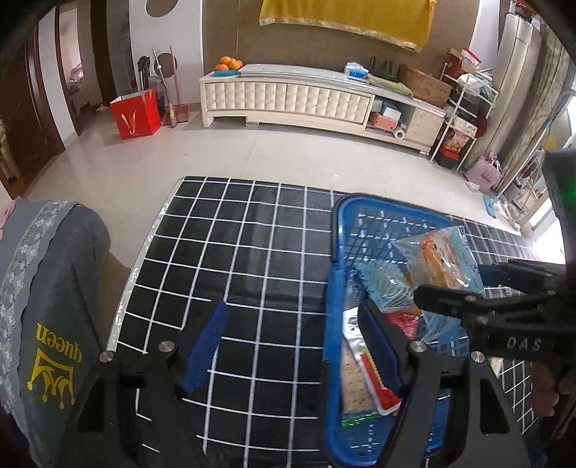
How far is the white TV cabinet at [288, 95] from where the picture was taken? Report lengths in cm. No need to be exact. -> about 118 centimetres
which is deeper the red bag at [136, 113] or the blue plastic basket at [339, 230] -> the red bag
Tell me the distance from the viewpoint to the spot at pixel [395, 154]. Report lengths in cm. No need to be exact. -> about 135 centimetres
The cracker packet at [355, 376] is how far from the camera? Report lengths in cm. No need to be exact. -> about 20 centimetres
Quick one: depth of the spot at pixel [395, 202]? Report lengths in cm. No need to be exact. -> about 23 centimetres
